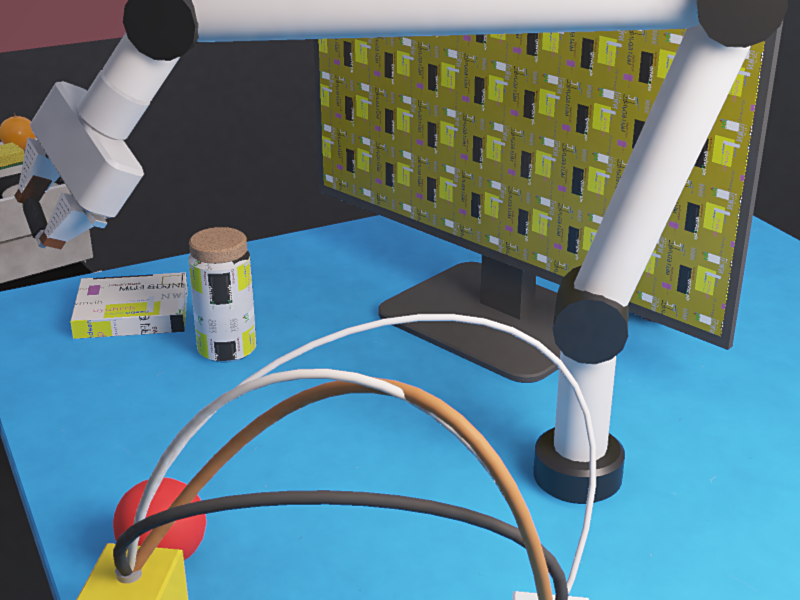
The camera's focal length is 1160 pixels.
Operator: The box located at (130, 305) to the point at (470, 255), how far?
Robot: Approximately 41 cm
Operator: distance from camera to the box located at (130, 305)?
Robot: Approximately 124 cm
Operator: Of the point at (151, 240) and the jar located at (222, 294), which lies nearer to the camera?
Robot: The jar located at (222, 294)
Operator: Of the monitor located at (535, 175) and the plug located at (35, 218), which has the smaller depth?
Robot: The plug
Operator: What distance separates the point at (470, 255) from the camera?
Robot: Approximately 140 cm
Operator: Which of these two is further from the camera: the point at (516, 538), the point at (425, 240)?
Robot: The point at (425, 240)
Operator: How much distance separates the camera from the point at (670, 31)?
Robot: Approximately 98 cm
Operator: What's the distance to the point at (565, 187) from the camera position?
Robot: Approximately 112 cm
